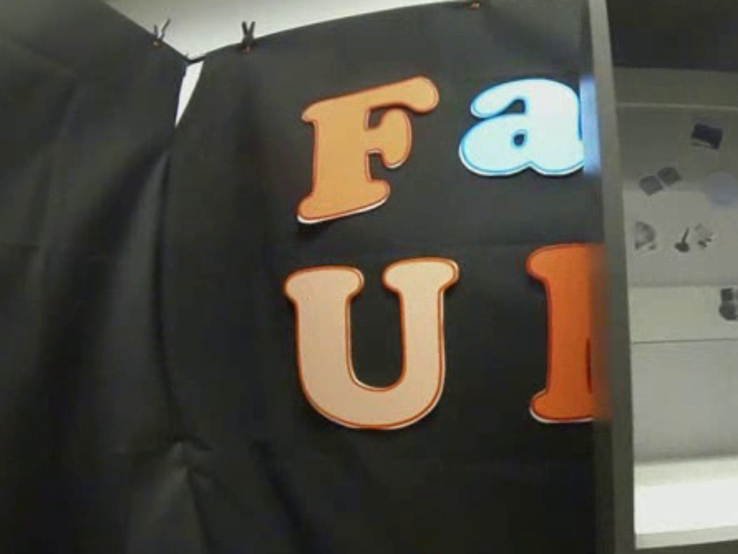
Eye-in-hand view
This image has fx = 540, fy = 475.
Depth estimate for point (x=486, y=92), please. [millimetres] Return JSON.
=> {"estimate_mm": 955}
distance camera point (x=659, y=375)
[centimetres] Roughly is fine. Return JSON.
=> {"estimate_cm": 55}
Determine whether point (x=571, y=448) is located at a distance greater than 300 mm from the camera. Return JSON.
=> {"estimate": true}
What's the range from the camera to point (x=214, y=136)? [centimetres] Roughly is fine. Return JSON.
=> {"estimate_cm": 111}
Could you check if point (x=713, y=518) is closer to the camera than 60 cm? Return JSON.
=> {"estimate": true}
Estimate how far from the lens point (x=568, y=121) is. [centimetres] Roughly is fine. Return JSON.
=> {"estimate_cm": 88}
